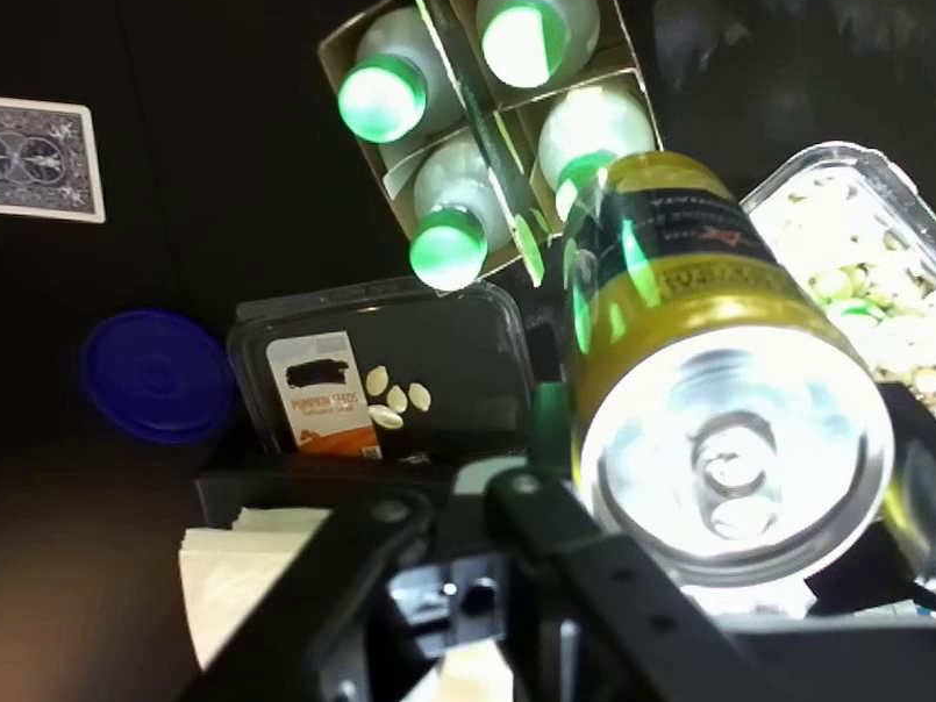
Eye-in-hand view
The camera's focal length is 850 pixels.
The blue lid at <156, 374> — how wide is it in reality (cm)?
around 9.1 cm
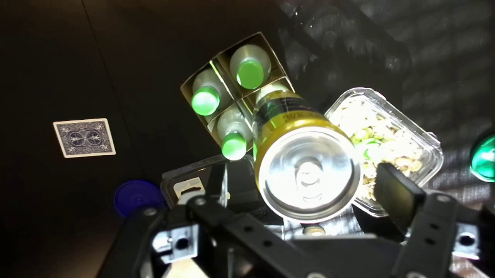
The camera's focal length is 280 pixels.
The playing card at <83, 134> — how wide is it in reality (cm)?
around 6.4 cm
